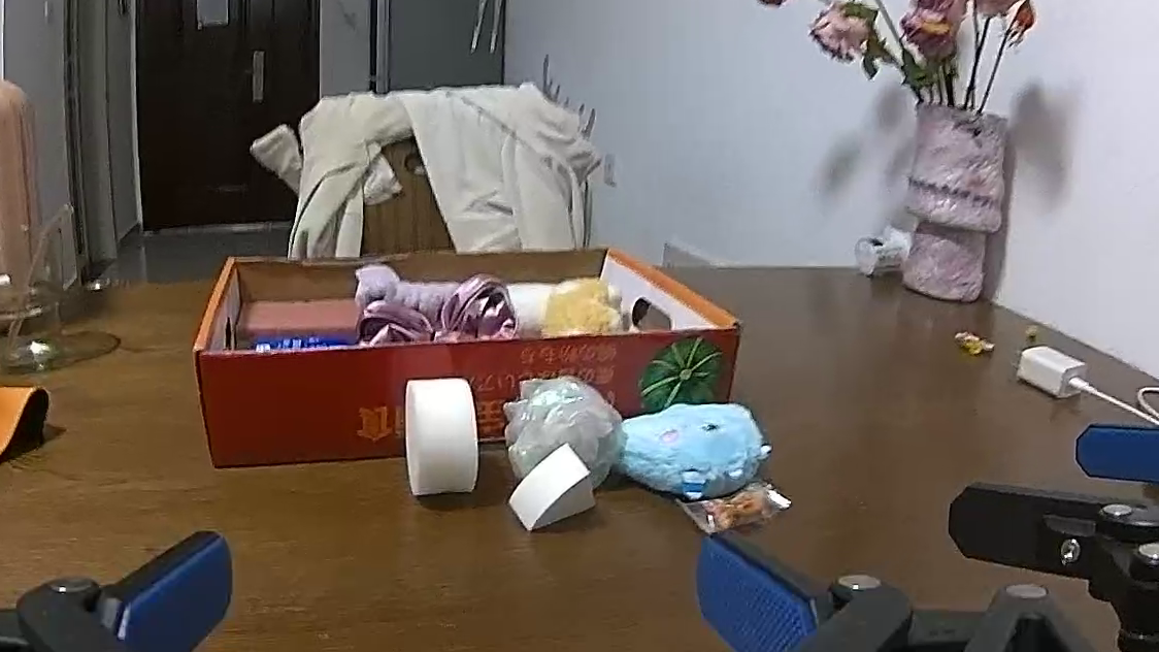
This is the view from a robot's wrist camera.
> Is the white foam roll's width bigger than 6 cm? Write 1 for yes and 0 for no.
0
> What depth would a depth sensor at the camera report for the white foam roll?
It's roughly 37.6 cm from the lens.
